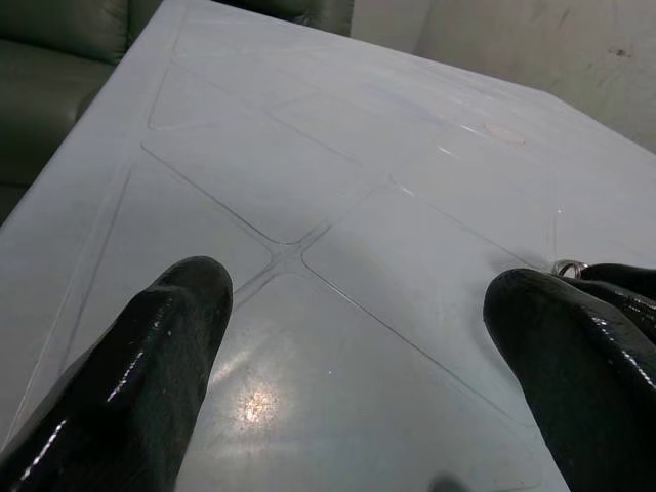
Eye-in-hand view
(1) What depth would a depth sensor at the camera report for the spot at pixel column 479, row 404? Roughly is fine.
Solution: About 0.13 metres
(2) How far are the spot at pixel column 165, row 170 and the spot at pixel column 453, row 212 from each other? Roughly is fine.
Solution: About 0.16 metres
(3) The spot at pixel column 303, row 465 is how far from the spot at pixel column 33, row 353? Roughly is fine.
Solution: About 0.07 metres
